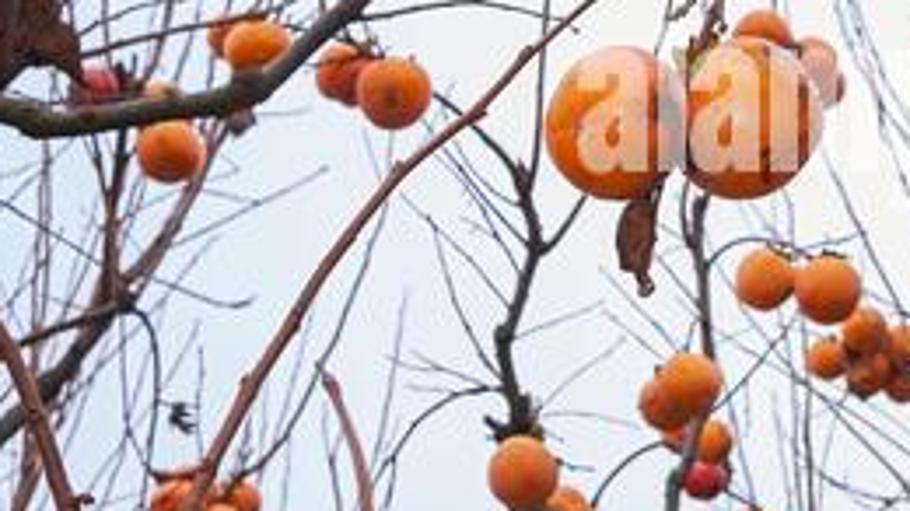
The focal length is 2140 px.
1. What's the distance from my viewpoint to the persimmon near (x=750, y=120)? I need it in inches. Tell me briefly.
Looks like 36.5 in.
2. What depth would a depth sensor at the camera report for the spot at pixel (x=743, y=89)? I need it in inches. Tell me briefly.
About 36.4 in.
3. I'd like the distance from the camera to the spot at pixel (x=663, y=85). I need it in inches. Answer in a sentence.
It's about 36.8 in away.
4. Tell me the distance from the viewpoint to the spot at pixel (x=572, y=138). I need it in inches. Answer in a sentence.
I'd estimate 37.3 in.
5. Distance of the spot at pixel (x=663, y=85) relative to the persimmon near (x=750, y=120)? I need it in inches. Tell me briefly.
Straight line: 1.7 in.
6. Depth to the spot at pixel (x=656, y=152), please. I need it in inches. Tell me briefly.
36.9 in from the camera.
